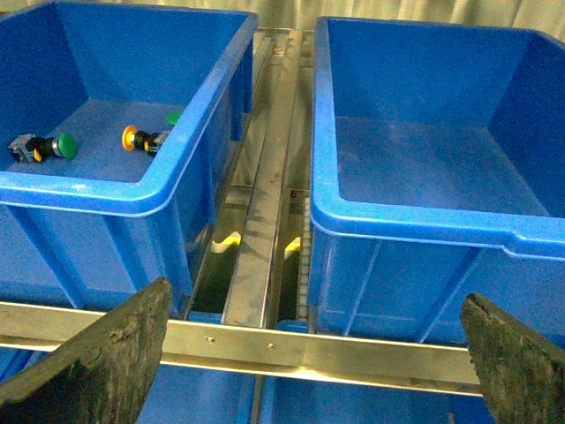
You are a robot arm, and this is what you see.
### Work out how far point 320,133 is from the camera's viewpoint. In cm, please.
The camera is 29 cm from point 320,133.

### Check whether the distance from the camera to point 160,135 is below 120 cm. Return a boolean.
true

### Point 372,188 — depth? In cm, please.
The camera is 51 cm from point 372,188.

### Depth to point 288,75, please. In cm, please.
It's 73 cm away.

